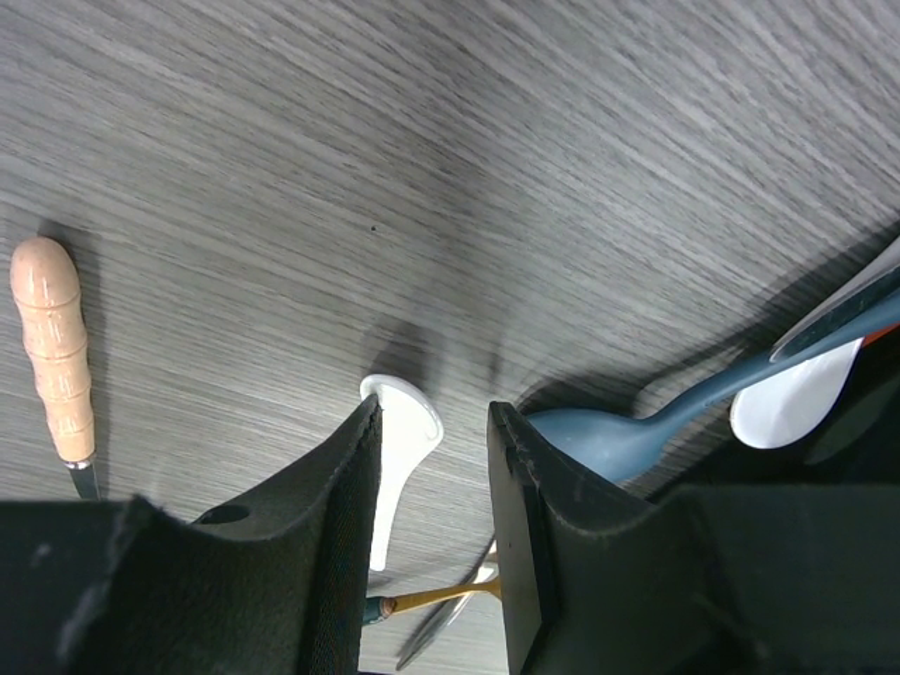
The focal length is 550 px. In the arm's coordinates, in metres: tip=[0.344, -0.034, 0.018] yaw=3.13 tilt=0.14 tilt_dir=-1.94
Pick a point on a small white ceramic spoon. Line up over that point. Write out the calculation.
Small white ceramic spoon: pixel (411, 421)
Spot straight below the gripper: (438, 395)
Offset right in the image ≈ -0.007 m
Offset up in the image ≈ -0.008 m
Image right, in the arm's axes = (cos(yaw), sin(yaw)) = (cos(3.13), sin(3.13)) = (-1.000, 0.012)
Image up, in the arm's axes = (-sin(yaw), cos(yaw)) = (-0.012, -1.000)
Move = offset right × image right + offset up × image up = -0.007 × (-1.000, 0.012) + (-0.008) × (-0.012, -1.000) = (0.007, 0.008) m
Goal = tip + move = (0.344, -0.034) + (0.007, 0.008) = (0.351, -0.026) m
Distance to move = √(0.007² + 0.008²) = 0.011 m
Lined up already (within 0.02 m)? 0.011 < 0.02, so yes
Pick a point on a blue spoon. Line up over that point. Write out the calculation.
Blue spoon: pixel (616, 446)
Spot straight below the gripper: (438, 395)
Offset right in the image ≈ 0.047 m
Offset up in the image ≈ -0.005 m
Image right, in the arm's axes = (cos(yaw), sin(yaw)) = (cos(3.13), sin(3.13)) = (-1.000, 0.012)
Image up, in the arm's axes = (-sin(yaw), cos(yaw)) = (-0.012, -1.000)
Move = offset right × image right + offset up × image up = 0.047 × (-1.000, 0.012) + (-0.005) × (-0.012, -1.000) = (-0.047, 0.006) m
Goal = tip + move = (0.344, -0.034) + (-0.047, 0.006) = (0.297, -0.028) m
Distance to move = √((-0.047)² + 0.006²) = 0.047 m
Lined up already (within 0.02 m)? 0.047 ≥ 0.02, so no
